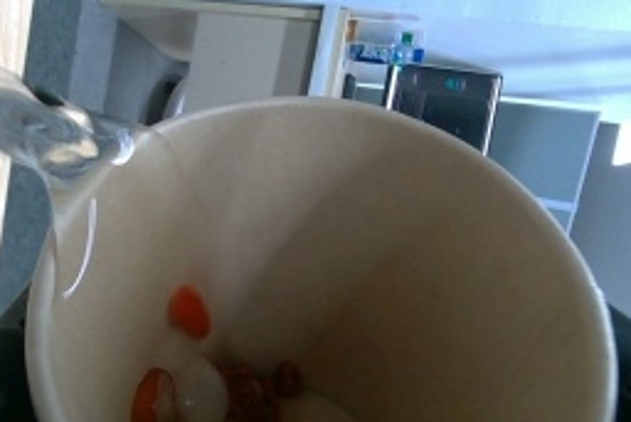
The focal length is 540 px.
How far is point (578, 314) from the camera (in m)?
0.072
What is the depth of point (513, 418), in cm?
8.0
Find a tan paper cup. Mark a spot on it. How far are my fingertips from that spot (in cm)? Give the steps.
Where the fingertips would meet: at (284, 263), depth: about 11.2 cm
Tan paper cup: at (383, 267), depth: about 11.4 cm
Ahead = object depth - fingertip depth = 11.4 - 11.2 = 0.2 cm
Right of the fingertips: about 2.1 cm
Down from the fingertips: about 0.1 cm
Distance = sqrt(ahead^2 + right^2 + down^2) = sqrt(0.2^2 + 2.1^2 + 0.1^2) = 2.1 cm
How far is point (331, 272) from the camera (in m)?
0.124
